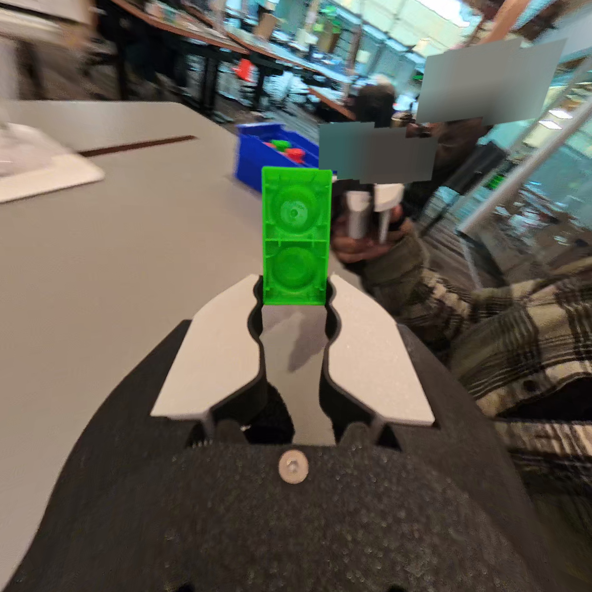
Checking: how far is point (184,167) from my camera right now in inches? Return JSON.
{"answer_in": 20.0}
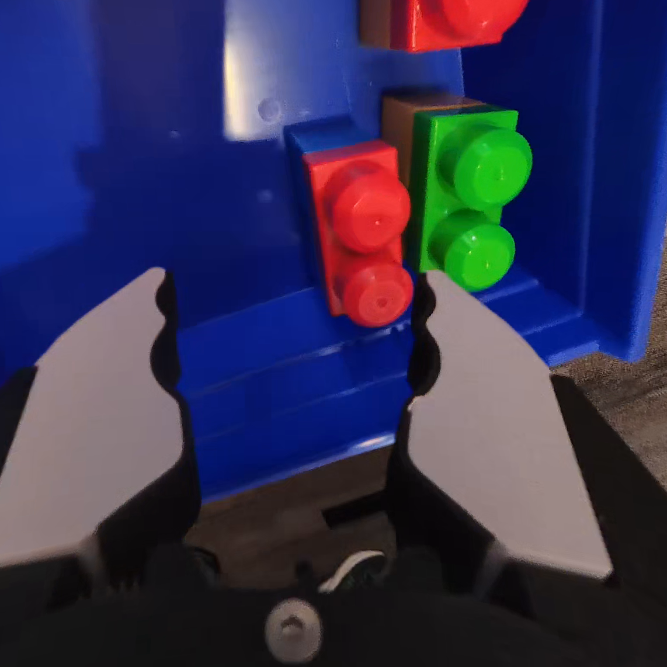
Checking: how far is point (155,597) from my camera right now in inches? Return JSON.
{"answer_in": 2.1}
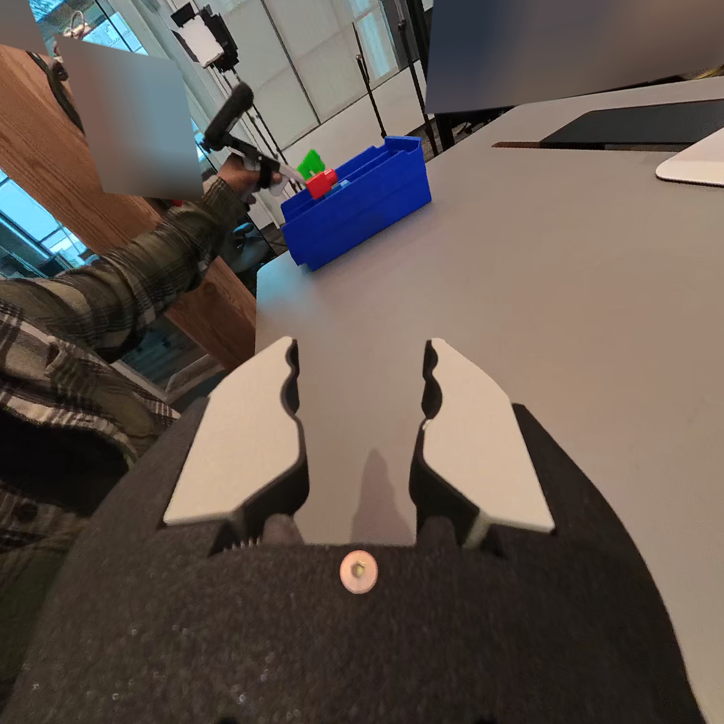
Checking: how far is point (98,416) from my camera right now in inches? Return JSON.
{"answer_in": 11.0}
